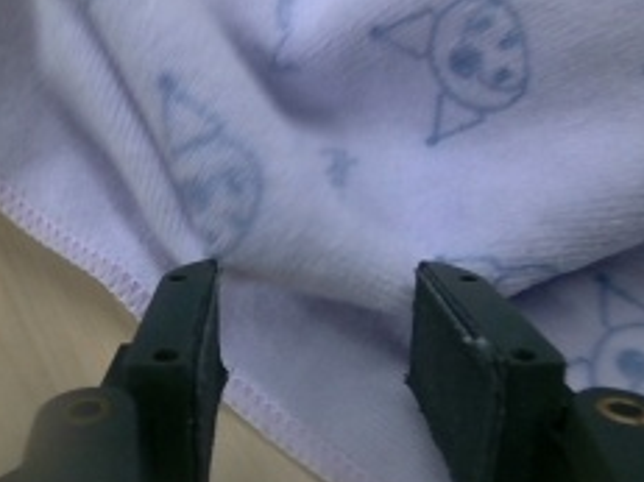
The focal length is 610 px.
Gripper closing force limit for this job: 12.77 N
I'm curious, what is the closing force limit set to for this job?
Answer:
The gripper closing force limit is 12.77 N.
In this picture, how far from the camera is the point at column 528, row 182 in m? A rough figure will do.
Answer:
0.11
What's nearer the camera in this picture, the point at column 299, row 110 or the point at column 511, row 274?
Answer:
point at column 511, row 274
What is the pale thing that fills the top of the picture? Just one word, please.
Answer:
Cloth
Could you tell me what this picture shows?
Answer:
Two dark gripper fingers are in front of a pale, crumpled cloth printed with blue cartoon faces, which lies on a light wooden surface.
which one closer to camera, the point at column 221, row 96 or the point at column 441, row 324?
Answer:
point at column 441, row 324
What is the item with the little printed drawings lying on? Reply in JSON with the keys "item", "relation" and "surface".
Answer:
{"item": "cloth", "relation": "on", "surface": "light wooden surface"}
